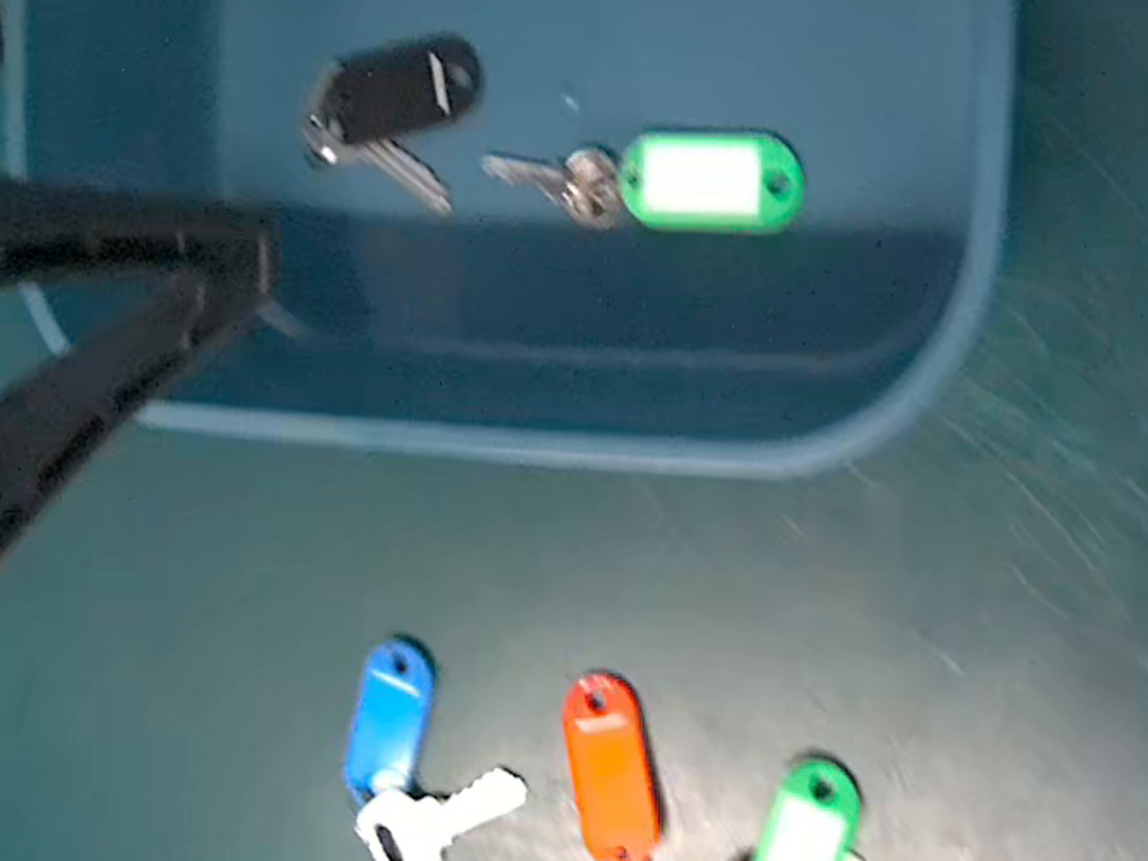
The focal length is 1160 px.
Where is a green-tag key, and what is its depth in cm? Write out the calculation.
Pixel: (700, 177)
Opposite edges: (619, 183), (803, 183)
Size in the image = 803 - 619 = 184 px
Physical size: about 5.0 cm
Depth = focal length * physical size / size in the image = 1160 * 5.0 / 184 = 31.5 cm
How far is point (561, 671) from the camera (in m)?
0.32
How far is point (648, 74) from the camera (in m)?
0.31
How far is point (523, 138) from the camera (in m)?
0.32
